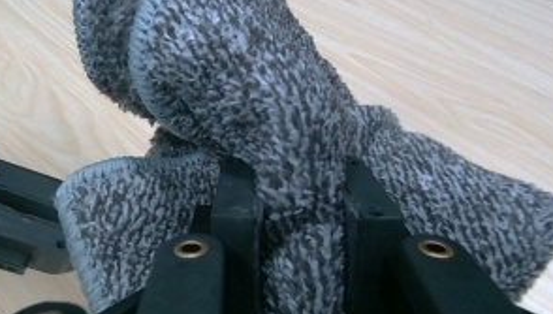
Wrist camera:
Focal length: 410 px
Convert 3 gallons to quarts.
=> 3 gallons is 12 quarts.
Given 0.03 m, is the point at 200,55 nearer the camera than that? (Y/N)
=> N.
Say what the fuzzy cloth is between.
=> The black gripper fingers
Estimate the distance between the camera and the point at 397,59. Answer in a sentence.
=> It's 0.311 m away.
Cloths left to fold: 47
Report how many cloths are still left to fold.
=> 47 cloths
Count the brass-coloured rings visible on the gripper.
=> There are two brass-coloured rings.
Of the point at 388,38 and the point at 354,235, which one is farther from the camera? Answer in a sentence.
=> It would be the point at 388,38.
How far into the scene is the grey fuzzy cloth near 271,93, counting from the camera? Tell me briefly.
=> 0.081 m, roughly.
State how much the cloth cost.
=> I can't tell the cloth's price from a photo.
